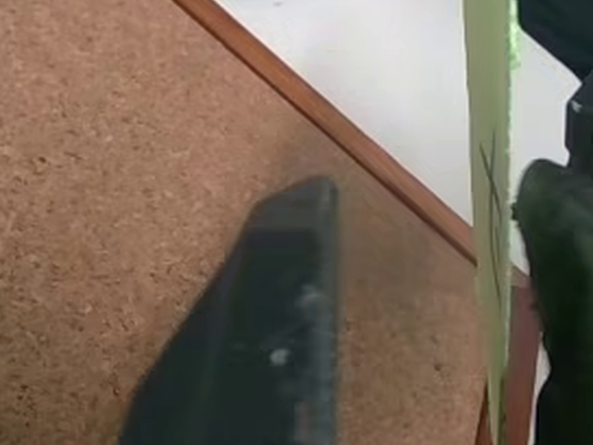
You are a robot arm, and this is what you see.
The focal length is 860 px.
**Question:** Report the depth value at the spot at (461, 374). Use meters.
**Answer:** 0.277

**Question:** How far into the scene is the spot at (112, 251), counting from the camera in meters?
**Answer:** 0.216

**Question:** What is the depth value of the spot at (7, 339) in meters?
**Answer:** 0.184

**Question:** Using depth, how far is the spot at (221, 83) from the spot at (461, 374) in meters?
**Answer:** 0.127

